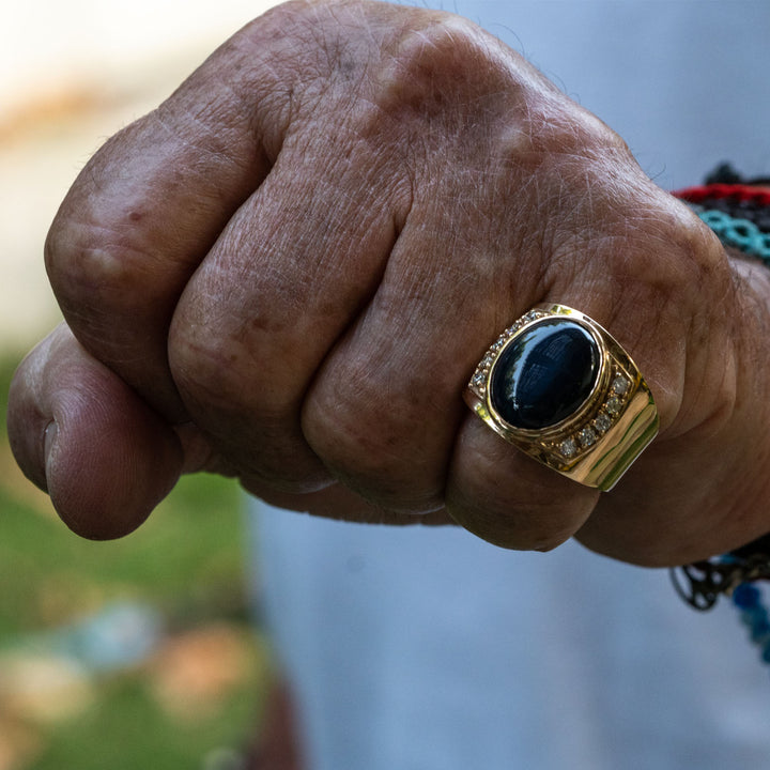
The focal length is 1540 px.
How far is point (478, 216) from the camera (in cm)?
21.4
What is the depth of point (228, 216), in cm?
22.1
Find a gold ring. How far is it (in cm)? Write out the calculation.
Location: (565, 395)
Opposite edges: (496, 341), (637, 455)
Apparent span = sqrt((637 - 496)^2 + (455 - 341)^2) = 181 px
True span: about 2.4 cm
Distance from the camera = focal length * true span / apparent span = 1540 * 2.4 / 181 = 20.4 cm
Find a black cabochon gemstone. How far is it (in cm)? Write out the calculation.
Location: (544, 374)
Opposite edges: (502, 417), (587, 329)
Apparent span = sqrt((587 - 502)^2 + (417 - 329)^2) = 122 px
True span: about 1.6 cm
Distance from the camera = focal length * true span / apparent span = 1540 * 1.6 / 122 = 20.2 cm
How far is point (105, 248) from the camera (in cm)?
21.9
